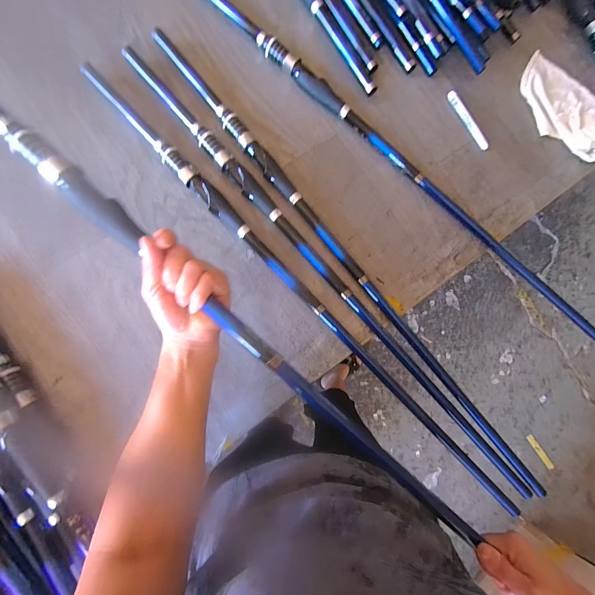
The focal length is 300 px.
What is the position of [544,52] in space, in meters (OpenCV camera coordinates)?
(0.494, -0.486, 0.610)

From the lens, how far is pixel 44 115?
1.522 feet

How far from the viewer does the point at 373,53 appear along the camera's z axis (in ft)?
1.749

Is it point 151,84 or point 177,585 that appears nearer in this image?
point 177,585

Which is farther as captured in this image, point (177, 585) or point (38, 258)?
point (38, 258)

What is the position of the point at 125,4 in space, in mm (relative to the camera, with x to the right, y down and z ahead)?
(-274, -465, 505)

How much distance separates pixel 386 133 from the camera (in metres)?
0.542

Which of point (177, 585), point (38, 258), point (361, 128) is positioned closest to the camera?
point (177, 585)

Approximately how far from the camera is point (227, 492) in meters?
0.359

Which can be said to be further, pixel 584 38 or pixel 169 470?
pixel 584 38

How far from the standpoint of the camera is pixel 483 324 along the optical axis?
53.66 inches

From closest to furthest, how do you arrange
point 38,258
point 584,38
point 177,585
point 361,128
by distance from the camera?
point 177,585, point 38,258, point 361,128, point 584,38

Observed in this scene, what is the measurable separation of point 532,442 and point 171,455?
5.361 ft

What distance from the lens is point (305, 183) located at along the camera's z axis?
20.09 inches

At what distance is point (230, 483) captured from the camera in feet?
1.220

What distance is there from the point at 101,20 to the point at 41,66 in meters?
0.121

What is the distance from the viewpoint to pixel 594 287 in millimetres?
1466

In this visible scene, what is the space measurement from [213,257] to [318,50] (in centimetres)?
40.6

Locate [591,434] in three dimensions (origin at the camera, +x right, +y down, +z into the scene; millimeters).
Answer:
(1366, 642, 1337)

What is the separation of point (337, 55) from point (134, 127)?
0.360m

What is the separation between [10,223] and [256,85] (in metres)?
0.426

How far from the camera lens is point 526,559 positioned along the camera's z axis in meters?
0.303

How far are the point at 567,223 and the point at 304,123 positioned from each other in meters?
1.643
